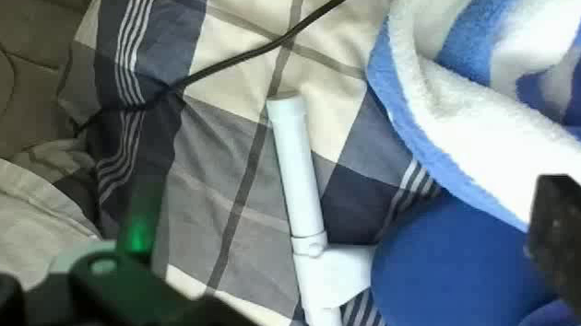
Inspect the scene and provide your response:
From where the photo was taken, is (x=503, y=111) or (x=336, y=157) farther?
(x=336, y=157)

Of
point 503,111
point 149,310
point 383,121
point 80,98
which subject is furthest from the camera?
point 80,98

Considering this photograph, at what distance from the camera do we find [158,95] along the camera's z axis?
24.41 inches

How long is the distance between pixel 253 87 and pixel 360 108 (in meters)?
0.094

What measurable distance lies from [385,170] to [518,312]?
0.163 metres

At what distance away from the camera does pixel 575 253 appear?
148 millimetres

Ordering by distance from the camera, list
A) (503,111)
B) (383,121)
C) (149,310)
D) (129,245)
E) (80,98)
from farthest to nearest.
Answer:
1. (80,98)
2. (383,121)
3. (503,111)
4. (129,245)
5. (149,310)

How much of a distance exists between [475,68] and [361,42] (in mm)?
130

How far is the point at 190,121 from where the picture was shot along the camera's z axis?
0.599 meters

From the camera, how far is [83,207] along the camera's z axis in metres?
0.627

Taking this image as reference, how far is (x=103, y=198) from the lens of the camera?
643 millimetres

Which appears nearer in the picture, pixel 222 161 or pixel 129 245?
pixel 129 245

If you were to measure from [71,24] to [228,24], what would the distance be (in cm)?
69.9

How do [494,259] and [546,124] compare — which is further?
[494,259]

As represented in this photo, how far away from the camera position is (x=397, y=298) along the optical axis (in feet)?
1.934

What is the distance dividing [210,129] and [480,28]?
0.809 ft

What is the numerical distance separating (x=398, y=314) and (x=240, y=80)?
0.241 m

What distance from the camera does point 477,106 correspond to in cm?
46.0

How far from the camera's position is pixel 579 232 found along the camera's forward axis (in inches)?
5.73

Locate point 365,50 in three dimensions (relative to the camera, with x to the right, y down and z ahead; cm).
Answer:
(6.2, -9.5, 57.1)

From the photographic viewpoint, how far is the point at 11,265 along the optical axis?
57.9cm

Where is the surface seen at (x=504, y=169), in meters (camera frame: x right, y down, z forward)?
(0.144, 0.004, 0.475)

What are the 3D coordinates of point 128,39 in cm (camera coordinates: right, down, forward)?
(-15.4, -11.8, 62.6)
